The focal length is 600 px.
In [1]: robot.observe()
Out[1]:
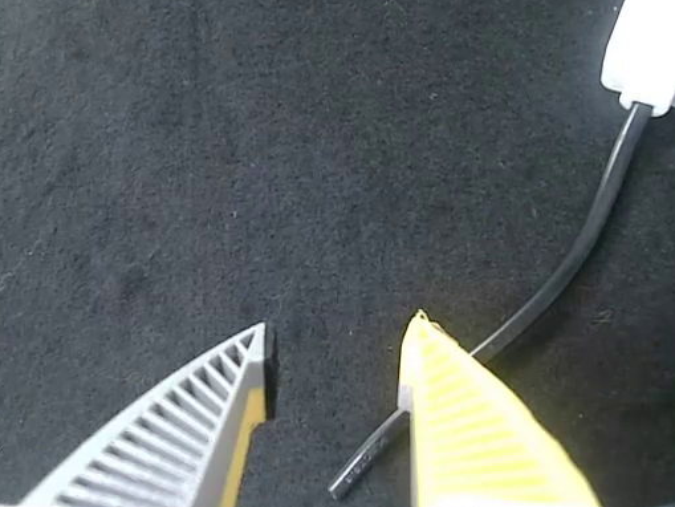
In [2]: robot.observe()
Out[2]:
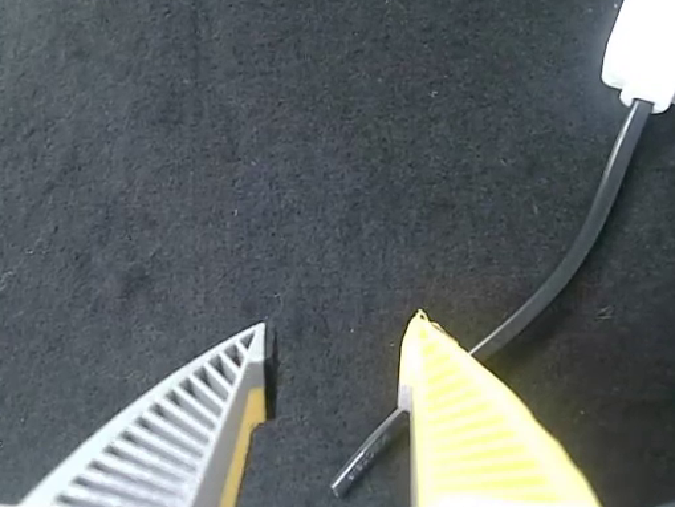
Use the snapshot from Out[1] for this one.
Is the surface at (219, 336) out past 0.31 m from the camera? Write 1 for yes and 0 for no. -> 0
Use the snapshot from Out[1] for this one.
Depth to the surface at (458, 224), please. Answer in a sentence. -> The depth of the surface at (458, 224) is 0.181 m.
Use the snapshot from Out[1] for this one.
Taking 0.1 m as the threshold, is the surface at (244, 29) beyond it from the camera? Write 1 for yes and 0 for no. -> 1
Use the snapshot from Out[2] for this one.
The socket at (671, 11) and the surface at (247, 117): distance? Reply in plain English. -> Straight-line distance, the socket at (671, 11) to the surface at (247, 117): 0.131 m.
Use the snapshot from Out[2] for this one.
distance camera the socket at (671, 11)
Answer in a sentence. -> Along the camera's viewing axis, the socket at (671, 11) is 0.164 m out.
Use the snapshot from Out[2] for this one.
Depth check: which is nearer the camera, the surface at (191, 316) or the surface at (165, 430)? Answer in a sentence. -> Between the surface at (165, 430) and the surface at (191, 316), the nearer to the camera turns out to be the surface at (165, 430).
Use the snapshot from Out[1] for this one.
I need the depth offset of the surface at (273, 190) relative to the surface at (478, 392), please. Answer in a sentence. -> The surface at (273, 190) is more remote from the camera than the surface at (478, 392) by 0.091 m.
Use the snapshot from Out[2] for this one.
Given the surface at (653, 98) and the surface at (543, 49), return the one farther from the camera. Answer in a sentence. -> Of the surface at (653, 98) and the surface at (543, 49), the one with the larger depth is the surface at (543, 49).
